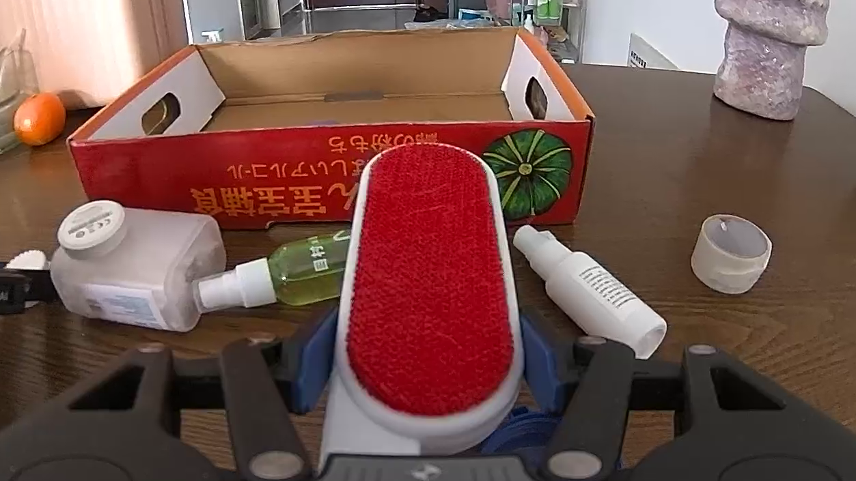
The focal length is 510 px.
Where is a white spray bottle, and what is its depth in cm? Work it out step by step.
Location: (591, 291)
Edge pixels: (565, 315), (605, 268)
Size in pixels = √((605 − 565)² + (315 − 268)²) = 62 px
Actual size ≈ 2.9 cm
Distance = focal length × actual size ÷ size in pixels = 510 × 2.9 ÷ 62 = 23.9 cm
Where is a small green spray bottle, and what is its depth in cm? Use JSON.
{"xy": [283, 271], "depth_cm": 23.6}
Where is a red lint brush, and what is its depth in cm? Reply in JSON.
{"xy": [430, 291], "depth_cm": 13.4}
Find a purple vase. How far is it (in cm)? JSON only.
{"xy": [772, 11], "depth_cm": 40.1}
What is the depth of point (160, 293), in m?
0.212
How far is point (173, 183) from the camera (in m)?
0.284
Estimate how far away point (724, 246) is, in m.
0.259
